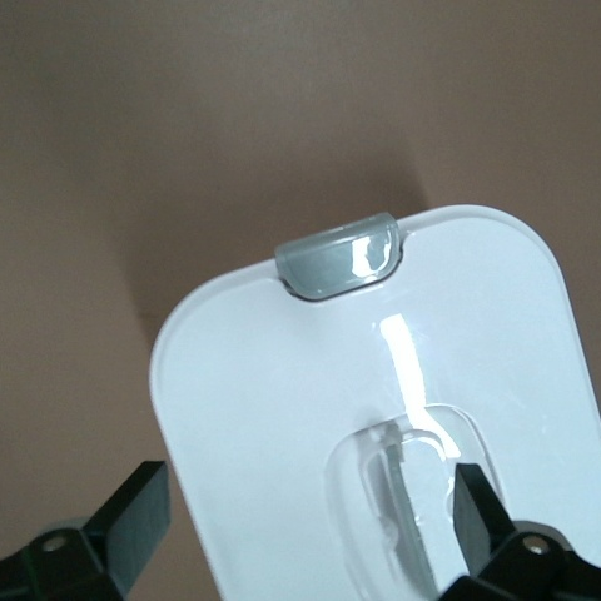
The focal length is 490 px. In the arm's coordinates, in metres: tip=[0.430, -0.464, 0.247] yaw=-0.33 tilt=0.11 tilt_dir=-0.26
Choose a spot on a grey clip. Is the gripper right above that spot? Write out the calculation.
Grey clip: pixel (322, 266)
Going straight down, the gripper lands at: (303, 408)
Gap right in the image ≈ 0.011 m
Gap up in the image ≈ 0.075 m
Image right, in the arm's axes = (cos(yaw), sin(yaw)) = (cos(-0.33), sin(-0.33)) = (0.946, -0.324)
Image up, in the arm's axes = (-sin(yaw), cos(yaw)) = (0.324, 0.946)
Move = gap right * image right + gap up * image up = 0.011 * (0.946, -0.324) + 0.075 * (0.324, 0.946) = (0.035, 0.067) m
New position = tip + move = (0.430, -0.464) + (0.035, 0.067) = (0.465, -0.397) m
Distance to move = sqrt(0.035^2 + 0.067^2) = 0.076 m
Lined up (within 0.02 m)? 0.076 >= 0.02, so no
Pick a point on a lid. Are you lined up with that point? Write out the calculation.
Lid: pixel (319, 420)
Going straight down, the gripper lands at: (303, 408)
Gap right in the image ≈ 0.009 m
Gap up in the image ≈ -0.008 m
Image right, in the arm's axes = (cos(yaw), sin(yaw)) = (cos(-0.33), sin(-0.33)) = (0.946, -0.324)
Image up, in the arm's axes = (-sin(yaw), cos(yaw)) = (0.324, 0.946)
Move = gap right * image right + gap up * image up = 0.009 * (0.946, -0.324) + (-0.008) * (0.324, 0.946) = (0.006, -0.010) m
New position = tip + move = (0.430, -0.464) + (0.006, -0.010) = (0.436, -0.474) m
Distance to move = sqrt(0.006^2 + (-0.010)^2) = 0.012 m
Lined up (within 0.02 m)? 0.012 < 0.02, so yes
